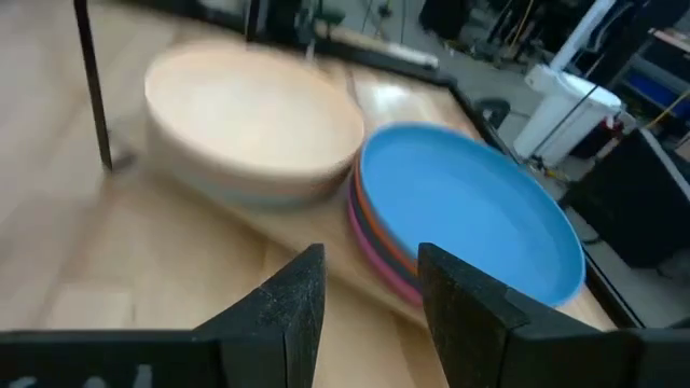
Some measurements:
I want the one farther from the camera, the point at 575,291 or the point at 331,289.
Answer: point at 331,289
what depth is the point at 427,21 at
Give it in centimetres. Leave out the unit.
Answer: 348.6
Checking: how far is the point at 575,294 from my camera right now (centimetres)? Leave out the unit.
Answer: 24.3
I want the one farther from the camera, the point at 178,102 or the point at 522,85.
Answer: point at 522,85
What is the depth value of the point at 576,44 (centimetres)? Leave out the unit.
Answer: 329.3
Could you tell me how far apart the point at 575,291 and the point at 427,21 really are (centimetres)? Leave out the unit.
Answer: 378.2
